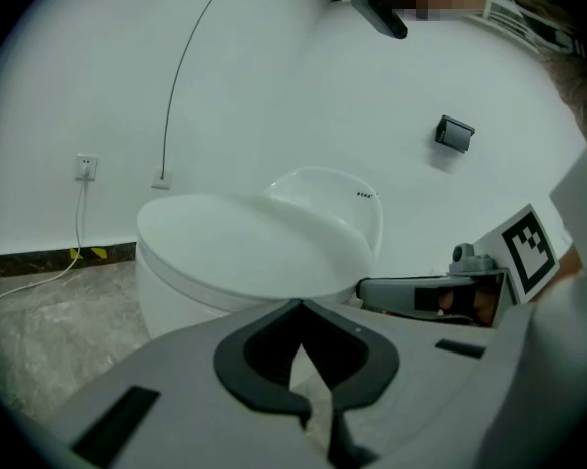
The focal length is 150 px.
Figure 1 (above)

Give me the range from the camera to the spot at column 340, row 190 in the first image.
roughly 48.9 cm

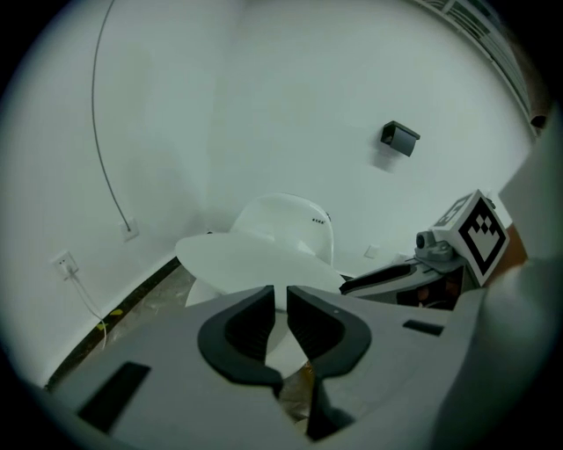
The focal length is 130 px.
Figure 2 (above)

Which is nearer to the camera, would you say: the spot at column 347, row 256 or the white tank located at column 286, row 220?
the white tank located at column 286, row 220

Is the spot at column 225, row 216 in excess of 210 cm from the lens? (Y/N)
N

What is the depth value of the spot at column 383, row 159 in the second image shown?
roughly 59.2 cm

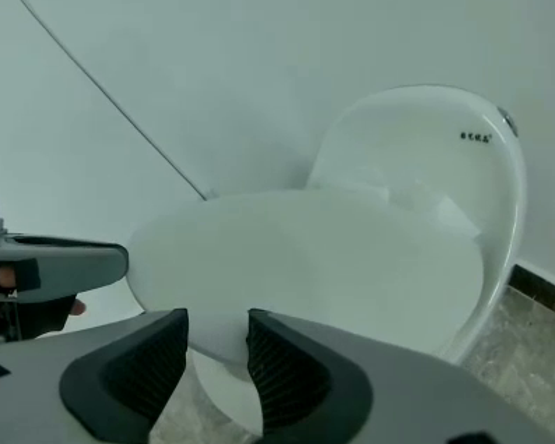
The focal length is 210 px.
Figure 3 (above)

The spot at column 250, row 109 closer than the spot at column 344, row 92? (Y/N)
N

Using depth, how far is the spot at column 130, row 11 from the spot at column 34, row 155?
roughly 69.0 cm

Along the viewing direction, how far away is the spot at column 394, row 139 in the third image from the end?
roughly 60.6 cm

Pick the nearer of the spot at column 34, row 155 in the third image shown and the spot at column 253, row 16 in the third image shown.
the spot at column 34, row 155 in the third image shown

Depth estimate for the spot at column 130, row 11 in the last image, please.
roughly 43.4 cm

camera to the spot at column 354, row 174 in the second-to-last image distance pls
roughly 66.5 cm

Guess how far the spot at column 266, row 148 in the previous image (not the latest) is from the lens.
roughly 71.2 cm

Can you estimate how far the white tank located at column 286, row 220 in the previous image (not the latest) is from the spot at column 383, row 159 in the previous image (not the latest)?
roughly 65.2 cm

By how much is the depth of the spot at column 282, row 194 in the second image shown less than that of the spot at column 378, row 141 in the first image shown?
12.1 cm

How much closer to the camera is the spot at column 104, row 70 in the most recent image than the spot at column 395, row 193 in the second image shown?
17.0 cm

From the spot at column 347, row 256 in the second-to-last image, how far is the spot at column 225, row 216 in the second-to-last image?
roughly 94.2 cm

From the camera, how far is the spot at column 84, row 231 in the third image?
roughly 63.5 cm

